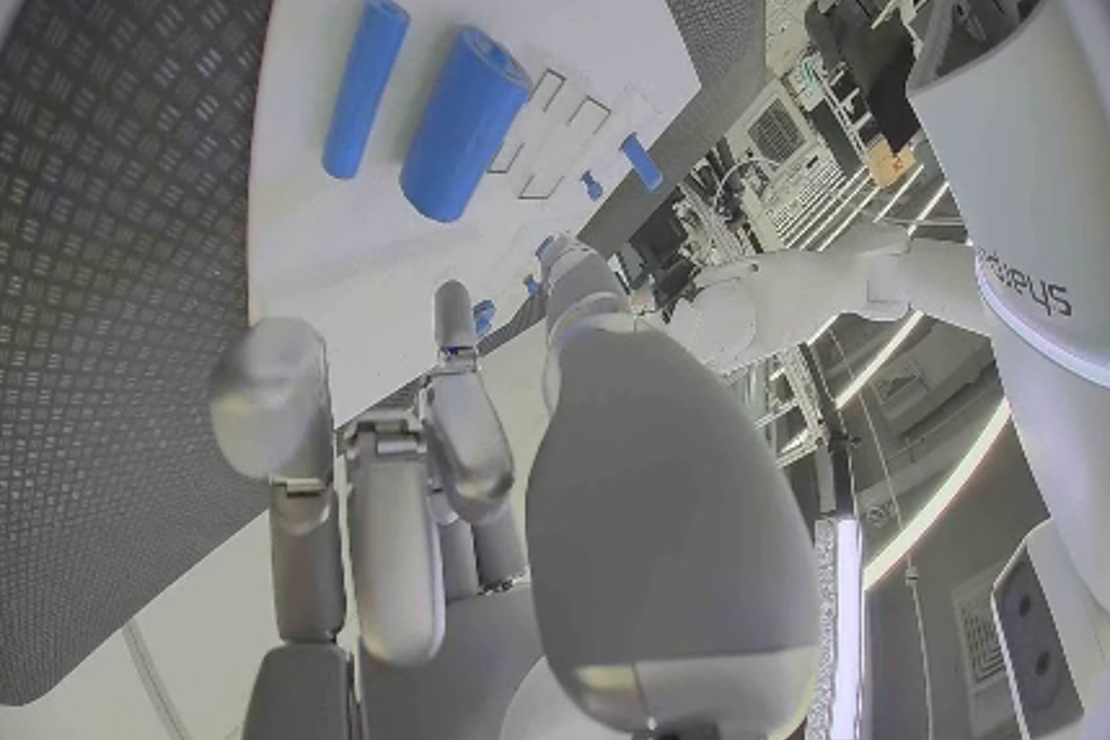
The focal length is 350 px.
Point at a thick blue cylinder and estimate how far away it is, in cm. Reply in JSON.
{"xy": [482, 86], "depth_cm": 10.2}
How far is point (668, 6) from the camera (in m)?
0.163
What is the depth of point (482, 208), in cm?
21.7
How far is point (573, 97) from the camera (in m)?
0.160
